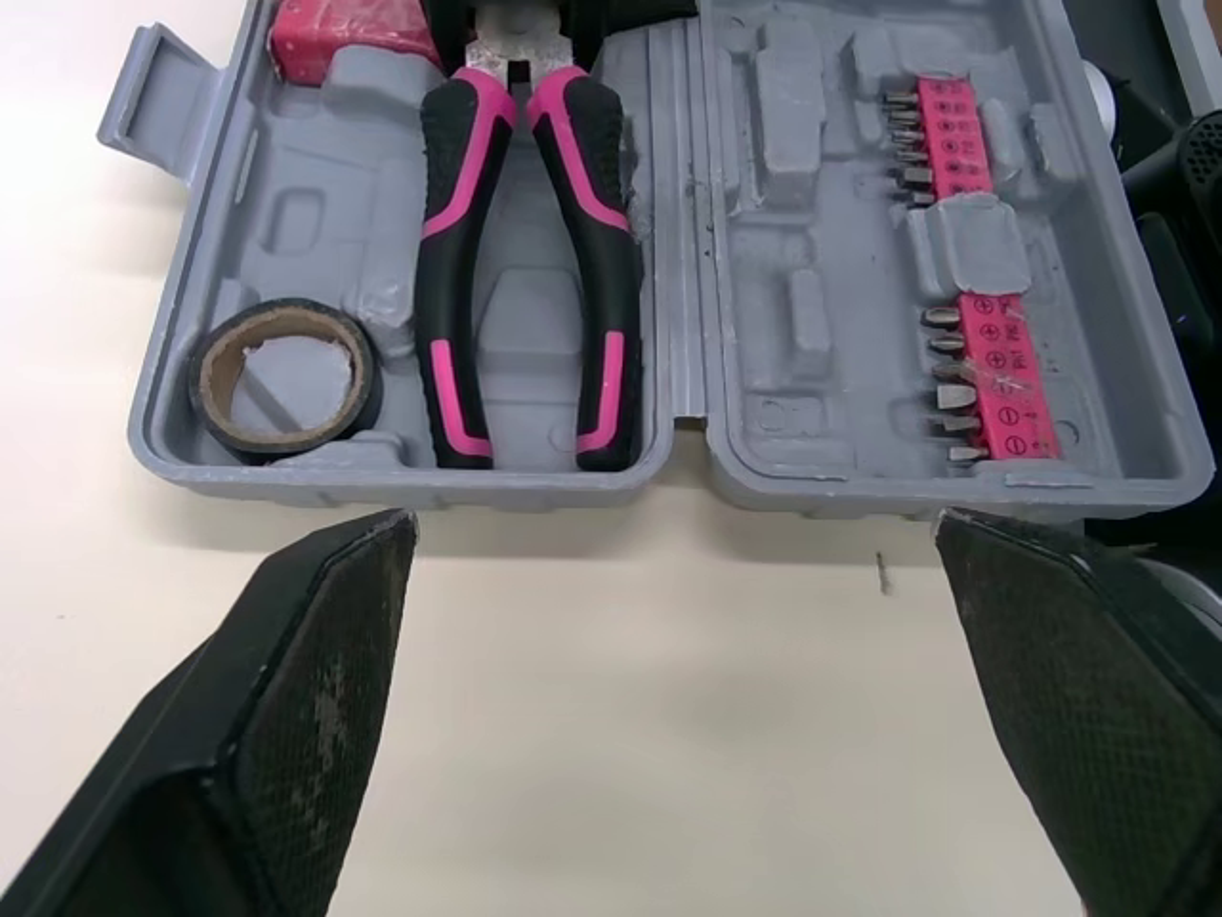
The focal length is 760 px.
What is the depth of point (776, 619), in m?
0.175
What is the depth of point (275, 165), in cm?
20.9
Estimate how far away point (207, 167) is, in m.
0.190
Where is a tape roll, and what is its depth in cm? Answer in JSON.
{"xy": [218, 363], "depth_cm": 17.6}
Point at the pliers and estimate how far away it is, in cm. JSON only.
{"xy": [468, 115], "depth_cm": 17.8}
